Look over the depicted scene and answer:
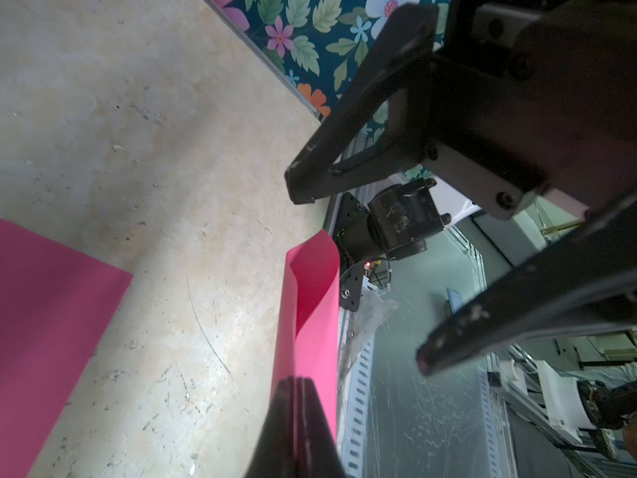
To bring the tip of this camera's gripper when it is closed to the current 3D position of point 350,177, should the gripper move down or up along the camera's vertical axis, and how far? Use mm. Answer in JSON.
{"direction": "up", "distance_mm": 77}

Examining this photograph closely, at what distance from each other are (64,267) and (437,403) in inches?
21.76

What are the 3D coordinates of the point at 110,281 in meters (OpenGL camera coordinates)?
(-0.183, -0.035, -0.221)

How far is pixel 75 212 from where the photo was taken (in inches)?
8.64

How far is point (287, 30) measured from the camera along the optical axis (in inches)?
21.15

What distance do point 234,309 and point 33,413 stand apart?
0.540 ft

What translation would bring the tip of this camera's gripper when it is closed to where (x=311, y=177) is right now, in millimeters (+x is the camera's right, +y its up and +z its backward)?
(4, 73, -7)

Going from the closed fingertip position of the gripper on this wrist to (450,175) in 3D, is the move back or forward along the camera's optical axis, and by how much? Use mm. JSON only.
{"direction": "forward", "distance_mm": 33}

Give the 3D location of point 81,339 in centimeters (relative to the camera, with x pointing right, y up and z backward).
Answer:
(-18.7, -7.4, -19.6)

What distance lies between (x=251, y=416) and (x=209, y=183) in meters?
0.249

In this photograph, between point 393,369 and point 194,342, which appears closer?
point 194,342

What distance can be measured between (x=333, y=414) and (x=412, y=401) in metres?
0.403

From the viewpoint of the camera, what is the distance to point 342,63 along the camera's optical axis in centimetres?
56.4

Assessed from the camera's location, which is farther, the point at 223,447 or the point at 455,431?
the point at 455,431

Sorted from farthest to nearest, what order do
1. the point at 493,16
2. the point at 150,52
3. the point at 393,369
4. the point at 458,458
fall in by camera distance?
the point at 458,458 > the point at 393,369 > the point at 150,52 > the point at 493,16

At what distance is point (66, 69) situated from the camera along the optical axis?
253mm

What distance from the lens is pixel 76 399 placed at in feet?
0.602

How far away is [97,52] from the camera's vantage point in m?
0.280

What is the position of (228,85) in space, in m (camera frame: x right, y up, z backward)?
(-0.140, 0.221, -0.402)

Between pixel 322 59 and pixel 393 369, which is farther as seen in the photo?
pixel 322 59

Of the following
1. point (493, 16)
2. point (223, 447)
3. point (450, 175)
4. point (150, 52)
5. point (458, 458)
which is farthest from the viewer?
point (458, 458)

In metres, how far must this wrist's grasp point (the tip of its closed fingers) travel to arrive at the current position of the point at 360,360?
0.322

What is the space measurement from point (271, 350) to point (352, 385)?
130 millimetres

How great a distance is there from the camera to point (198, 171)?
1.041ft

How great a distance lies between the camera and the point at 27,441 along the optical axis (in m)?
0.162

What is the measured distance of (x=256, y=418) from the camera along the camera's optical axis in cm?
26.7

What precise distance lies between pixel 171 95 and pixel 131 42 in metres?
0.073
